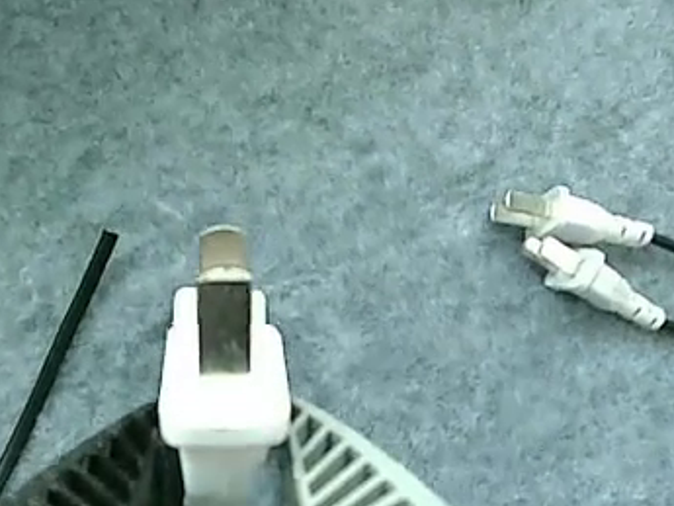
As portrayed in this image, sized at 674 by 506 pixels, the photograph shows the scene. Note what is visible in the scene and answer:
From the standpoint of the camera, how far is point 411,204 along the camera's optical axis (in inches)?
12.18

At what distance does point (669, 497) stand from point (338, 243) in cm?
13.9

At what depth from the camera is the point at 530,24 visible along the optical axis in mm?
326

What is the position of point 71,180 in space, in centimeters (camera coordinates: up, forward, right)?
(2.5, 29.4, -9.0)

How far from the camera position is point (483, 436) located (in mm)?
300

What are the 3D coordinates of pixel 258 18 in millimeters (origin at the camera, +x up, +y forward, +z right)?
(82, 312, -28)

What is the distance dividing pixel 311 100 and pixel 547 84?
84 mm

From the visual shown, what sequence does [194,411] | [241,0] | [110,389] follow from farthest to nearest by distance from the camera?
[241,0] > [110,389] > [194,411]

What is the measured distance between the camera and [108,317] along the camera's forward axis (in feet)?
0.944

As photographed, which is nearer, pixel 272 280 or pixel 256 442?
pixel 256 442

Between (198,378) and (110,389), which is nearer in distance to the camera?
(198,378)

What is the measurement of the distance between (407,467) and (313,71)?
13.9 cm

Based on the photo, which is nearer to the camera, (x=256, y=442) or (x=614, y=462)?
(x=256, y=442)

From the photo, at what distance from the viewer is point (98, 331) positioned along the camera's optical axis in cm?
28.6

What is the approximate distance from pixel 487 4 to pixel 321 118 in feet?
0.239

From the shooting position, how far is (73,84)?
29.9cm

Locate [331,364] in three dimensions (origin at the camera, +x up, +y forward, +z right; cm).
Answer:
(-3.7, 29.6, -0.2)

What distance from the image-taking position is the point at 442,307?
30.5 cm

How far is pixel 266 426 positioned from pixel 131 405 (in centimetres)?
17.9

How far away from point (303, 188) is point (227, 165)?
0.027m

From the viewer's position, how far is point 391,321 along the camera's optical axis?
0.302m

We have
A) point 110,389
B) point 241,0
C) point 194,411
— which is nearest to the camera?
point 194,411

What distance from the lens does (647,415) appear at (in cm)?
30.9
